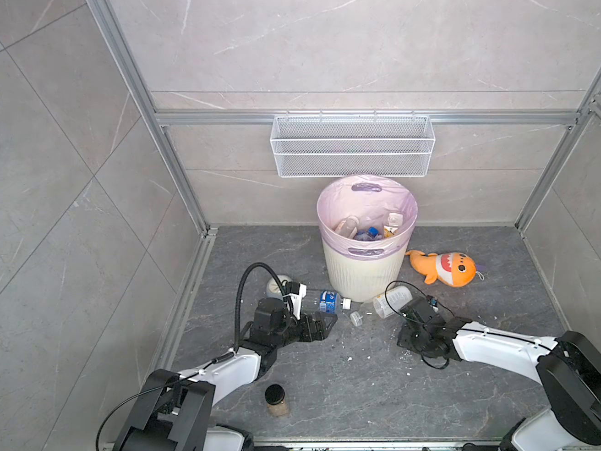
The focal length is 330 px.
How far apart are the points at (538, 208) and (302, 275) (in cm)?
85.7
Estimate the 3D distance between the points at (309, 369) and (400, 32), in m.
0.865
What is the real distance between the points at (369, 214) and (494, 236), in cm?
50.0
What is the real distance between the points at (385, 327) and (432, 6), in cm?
80.0
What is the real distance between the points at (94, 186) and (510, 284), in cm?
115.7
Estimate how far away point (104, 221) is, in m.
0.764
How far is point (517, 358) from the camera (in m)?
0.527
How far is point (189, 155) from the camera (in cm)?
104.3
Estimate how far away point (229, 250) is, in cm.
116.3
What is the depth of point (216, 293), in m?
1.048
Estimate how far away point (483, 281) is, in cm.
105.8
